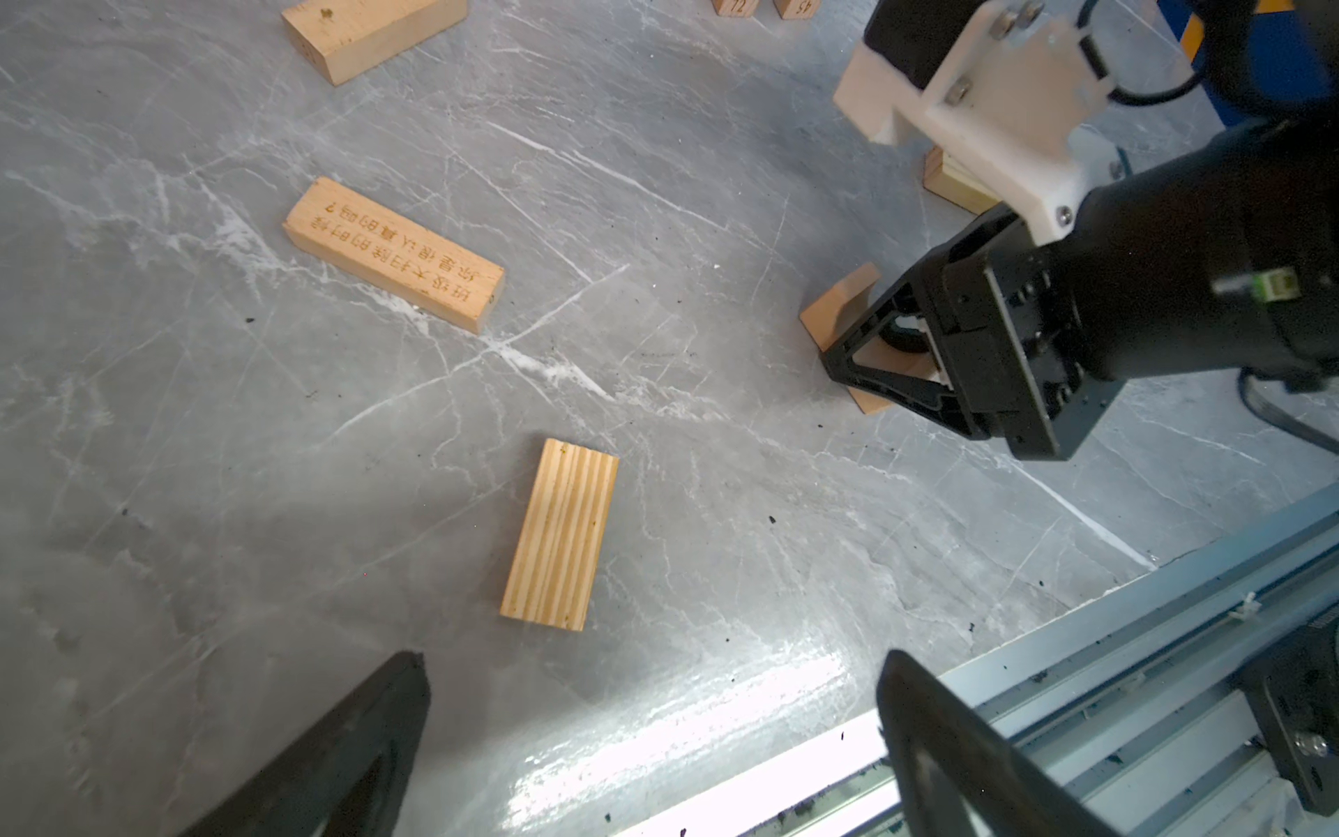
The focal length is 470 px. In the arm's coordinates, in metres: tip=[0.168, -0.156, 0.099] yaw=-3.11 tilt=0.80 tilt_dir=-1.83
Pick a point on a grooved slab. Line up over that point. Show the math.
Grooved slab: pixel (551, 579)
Spot straight below the gripper: (580, 626)
Error right in the image: about -0.012 m
Error up in the image: about 0.016 m
Image right, in the arm's axes = (cos(yaw), sin(yaw)) = (cos(-3.11), sin(-3.11)) = (-1.000, -0.032)
Image up, in the arm's axes = (-sin(yaw), cos(yaw)) = (0.032, -1.000)
Move = error right * image right + error up * image up = -0.012 * (-1.000, -0.032) + 0.016 * (0.032, -1.000) = (0.013, -0.016) m
Goal = tip + move = (0.168, -0.156) + (0.013, -0.016) = (0.181, -0.172) m
Length of the move = sqrt(0.013^2 + (-0.016)^2) = 0.021 m
Lined up before the move (within 0.02 m)? 0.021 >= 0.02, so no
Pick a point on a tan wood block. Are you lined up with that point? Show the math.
Tan wood block: pixel (337, 224)
Spot straight below the gripper: (580, 626)
Error right in the image: about -0.099 m
Error up in the image: about 0.136 m
Image right, in the arm's axes = (cos(yaw), sin(yaw)) = (cos(-3.11), sin(-3.11)) = (-1.000, -0.032)
Image up, in the arm's axes = (-sin(yaw), cos(yaw)) = (0.032, -1.000)
Move = error right * image right + error up * image up = -0.099 * (-1.000, -0.032) + 0.136 * (0.032, -1.000) = (0.103, -0.133) m
Goal = tip + move = (0.168, -0.156) + (0.103, -0.133) = (0.271, -0.289) m
Length of the move = sqrt(0.103^2 + (-0.133)^2) = 0.168 m
Lined up (within 0.02 m)? 0.168 >= 0.02, so no
